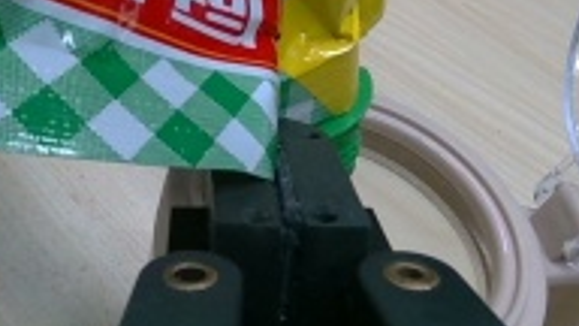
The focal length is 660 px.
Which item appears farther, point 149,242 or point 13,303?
point 149,242

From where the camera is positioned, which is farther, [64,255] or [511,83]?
[511,83]

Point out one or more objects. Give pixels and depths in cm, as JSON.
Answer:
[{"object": "round beige container", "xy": [490, 252], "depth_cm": 14.5}]

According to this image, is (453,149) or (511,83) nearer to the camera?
(453,149)

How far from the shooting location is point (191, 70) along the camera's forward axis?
0.297ft

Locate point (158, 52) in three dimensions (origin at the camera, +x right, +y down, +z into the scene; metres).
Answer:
(-0.018, -0.015, 0.087)

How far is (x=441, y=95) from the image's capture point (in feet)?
1.124

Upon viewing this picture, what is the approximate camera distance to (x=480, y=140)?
1.071 feet

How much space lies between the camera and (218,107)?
9.2cm

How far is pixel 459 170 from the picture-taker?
15.6cm

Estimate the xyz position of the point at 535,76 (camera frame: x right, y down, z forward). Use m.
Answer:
(0.134, -0.048, 0.380)

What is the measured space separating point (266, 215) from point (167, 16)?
0.030 metres

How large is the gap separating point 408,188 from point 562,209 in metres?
0.033

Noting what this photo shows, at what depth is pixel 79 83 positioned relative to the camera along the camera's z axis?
0.080m

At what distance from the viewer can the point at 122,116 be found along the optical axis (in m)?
0.083

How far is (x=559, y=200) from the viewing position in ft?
0.490

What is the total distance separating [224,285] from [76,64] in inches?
1.33
